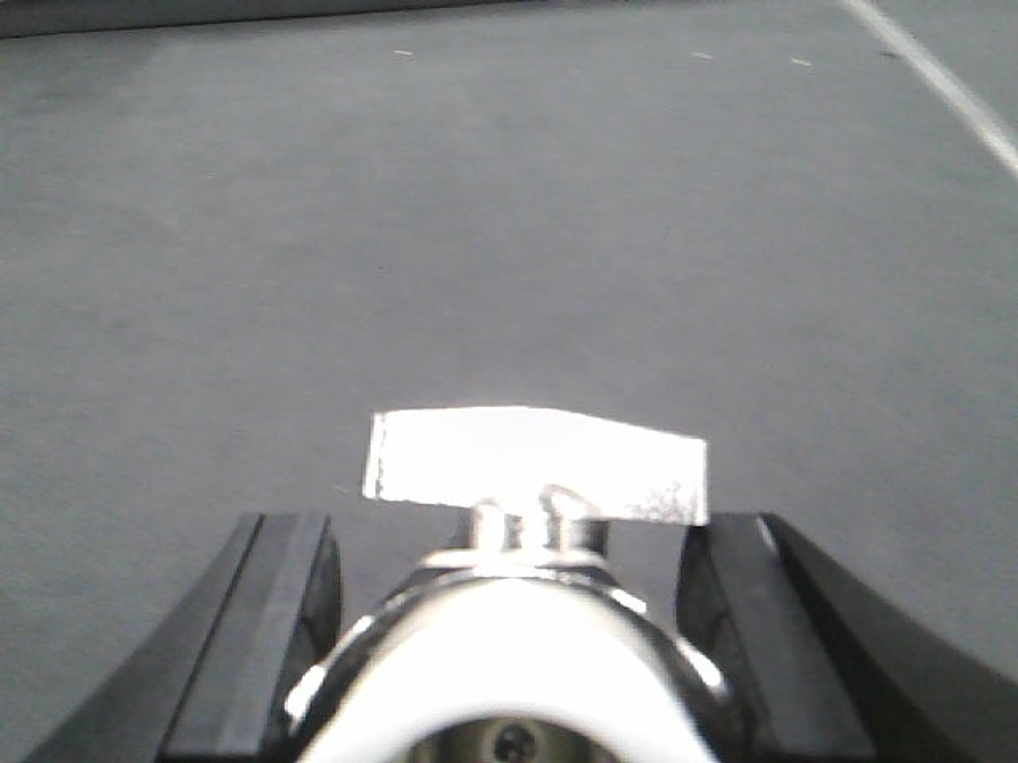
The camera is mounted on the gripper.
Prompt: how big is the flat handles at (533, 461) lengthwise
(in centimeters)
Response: 4.9 centimeters

